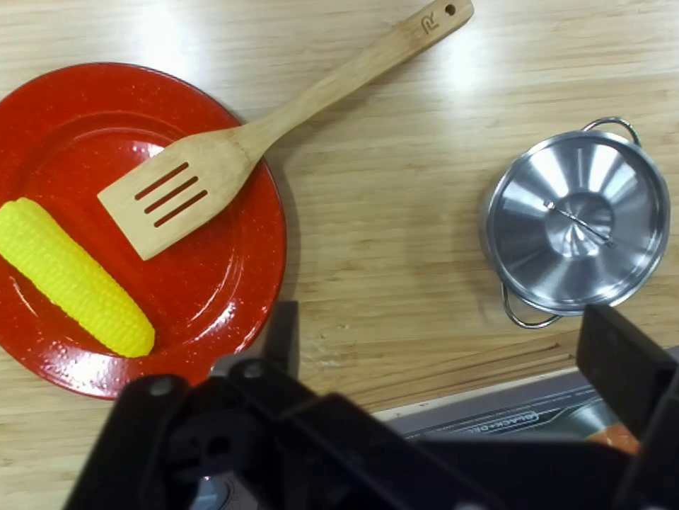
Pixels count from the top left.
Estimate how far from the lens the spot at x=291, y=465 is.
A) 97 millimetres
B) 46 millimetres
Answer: A
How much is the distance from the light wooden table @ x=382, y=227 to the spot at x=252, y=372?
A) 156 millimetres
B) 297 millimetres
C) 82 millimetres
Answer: B
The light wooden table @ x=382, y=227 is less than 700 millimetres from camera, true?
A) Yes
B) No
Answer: A
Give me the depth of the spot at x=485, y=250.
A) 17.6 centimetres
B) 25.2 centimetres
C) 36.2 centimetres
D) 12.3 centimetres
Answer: C
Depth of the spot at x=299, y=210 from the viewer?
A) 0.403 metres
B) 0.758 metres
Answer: A
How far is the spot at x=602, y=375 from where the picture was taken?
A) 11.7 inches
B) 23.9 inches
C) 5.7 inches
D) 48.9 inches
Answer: C
